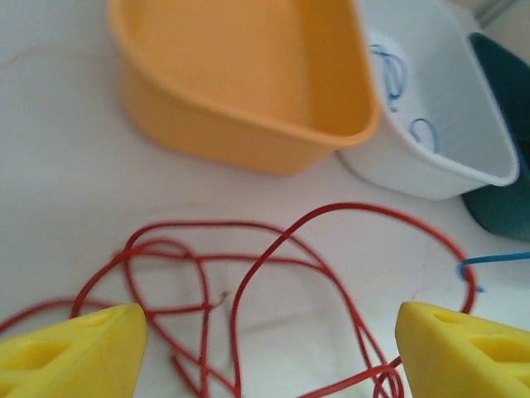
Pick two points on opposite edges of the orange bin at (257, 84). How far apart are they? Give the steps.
Real size ≈ 15.5 cm
Edges: (122, 87), (372, 87)
Size in the image = 372 − 122 = 250 px
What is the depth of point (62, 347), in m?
0.071
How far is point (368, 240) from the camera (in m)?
0.249
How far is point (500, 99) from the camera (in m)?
0.449
